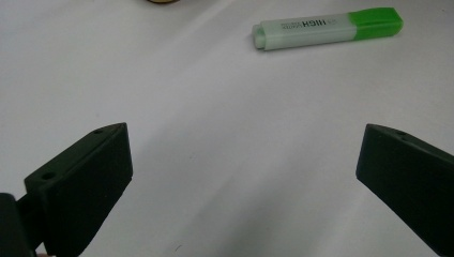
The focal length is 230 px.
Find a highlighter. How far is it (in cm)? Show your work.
Location: (328, 28)
Opposite edges: (254, 37), (402, 20)
Apparent size = sqrt((402 - 254)**2 + (37 - 20)**2) = 149 px
Real size ~ 12.3 cm
Distance from the camera = focal length * real size / apparent size = 230 * 12.3 / 149 = 19.0 cm
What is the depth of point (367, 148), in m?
0.088
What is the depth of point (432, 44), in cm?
19.4
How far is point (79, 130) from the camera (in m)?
0.169
